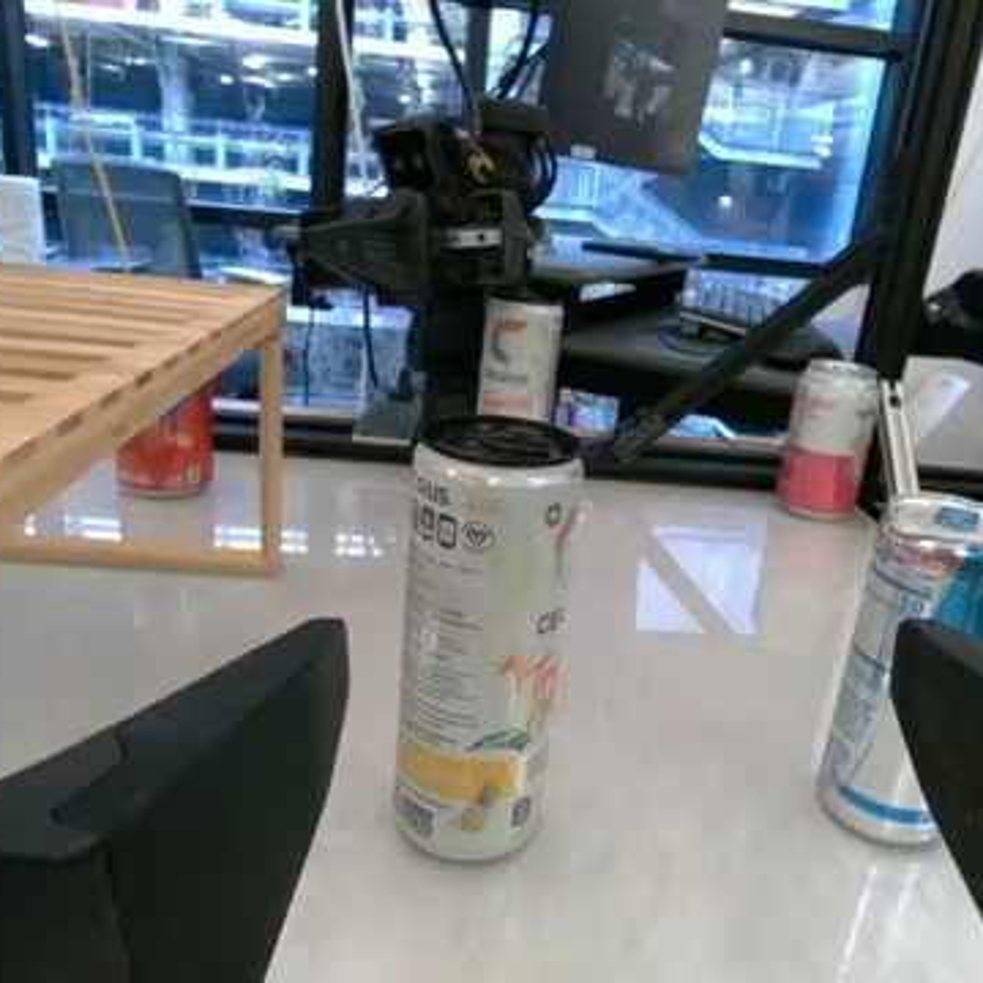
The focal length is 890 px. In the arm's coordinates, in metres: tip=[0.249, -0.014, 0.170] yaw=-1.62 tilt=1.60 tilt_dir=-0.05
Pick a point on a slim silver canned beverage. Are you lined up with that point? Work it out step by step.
Slim silver canned beverage: at (492, 462)
Where the gripper would land, going straight down: below the picture
Error right in the picture ≈ -0.021 m
Error up in the picture ≈ 0.167 m
Picture right, in the arm's axes = (cos(yaw), sin(yaw)) = (cos(-1.62), sin(-1.62)) = (-0.049, -0.999)
Picture up, in the arm's axes = (-sin(yaw), cos(yaw)) = (0.999, -0.049)
Move = error right * picture right + error up * picture up = -0.021 * (-0.049, -0.999) + 0.167 * (0.999, -0.049) = (0.168, 0.013) m
Target = tip + move = (0.249, -0.014) + (0.168, 0.013) = (0.417, -0.001) m
Length of the move = sqrt(0.168^2 + 0.013^2) = 0.169 m
Lined up (within 0.02 m)? 0.169 >= 0.02, so no
